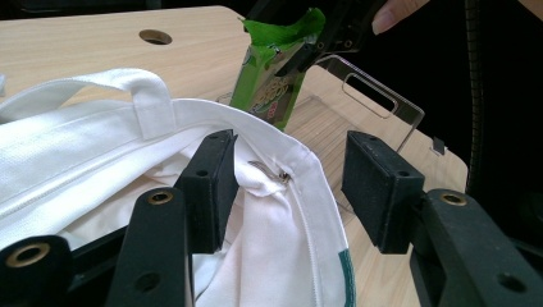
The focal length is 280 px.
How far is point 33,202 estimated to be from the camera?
157 millimetres

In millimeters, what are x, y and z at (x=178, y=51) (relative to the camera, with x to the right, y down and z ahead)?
(-145, -159, 431)

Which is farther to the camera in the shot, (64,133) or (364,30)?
(364,30)

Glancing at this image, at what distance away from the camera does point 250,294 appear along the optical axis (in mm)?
195

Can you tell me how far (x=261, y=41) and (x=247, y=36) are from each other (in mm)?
372

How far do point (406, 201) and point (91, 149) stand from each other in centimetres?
18.1

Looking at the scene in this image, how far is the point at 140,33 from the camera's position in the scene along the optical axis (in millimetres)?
435

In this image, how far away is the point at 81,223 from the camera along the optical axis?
0.192 metres

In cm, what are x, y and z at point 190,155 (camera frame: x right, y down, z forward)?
(-6.3, 0.1, 21.5)

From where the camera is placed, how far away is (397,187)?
0.264 ft

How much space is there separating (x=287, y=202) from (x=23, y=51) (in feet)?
1.169

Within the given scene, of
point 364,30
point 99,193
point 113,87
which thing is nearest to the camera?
point 113,87

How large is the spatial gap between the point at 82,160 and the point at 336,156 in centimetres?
29.0

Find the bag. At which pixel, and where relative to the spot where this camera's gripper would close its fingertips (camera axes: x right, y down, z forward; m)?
(96, 147), offset (-0.122, -0.006, 0.065)

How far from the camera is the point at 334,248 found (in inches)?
6.60

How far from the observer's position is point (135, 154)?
0.640 feet

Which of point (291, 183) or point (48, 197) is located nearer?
point (48, 197)

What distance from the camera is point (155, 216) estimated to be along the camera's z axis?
6.5 centimetres
